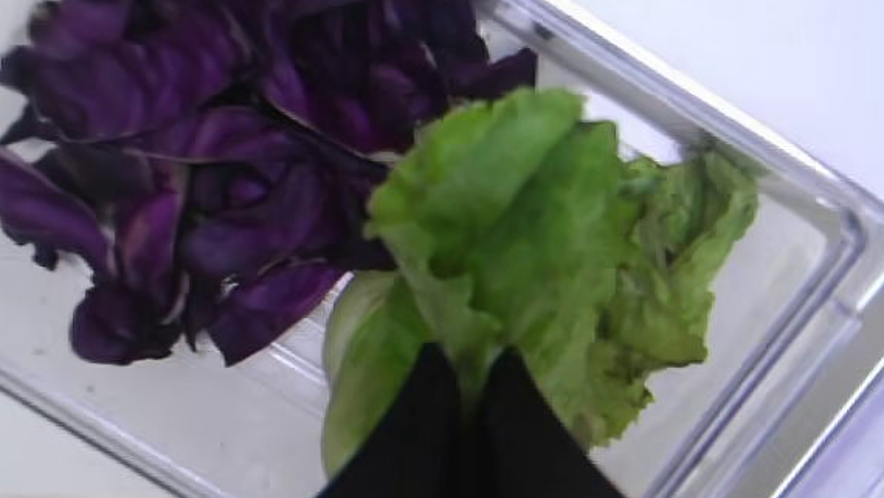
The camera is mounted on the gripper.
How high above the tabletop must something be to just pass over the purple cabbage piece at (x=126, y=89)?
around 3.4 cm
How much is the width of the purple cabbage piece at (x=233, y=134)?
around 1.3 cm
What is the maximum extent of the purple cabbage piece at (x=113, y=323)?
around 2.6 cm
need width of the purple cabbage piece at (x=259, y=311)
around 1.6 cm
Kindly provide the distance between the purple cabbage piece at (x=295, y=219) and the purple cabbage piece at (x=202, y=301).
around 3.9 cm
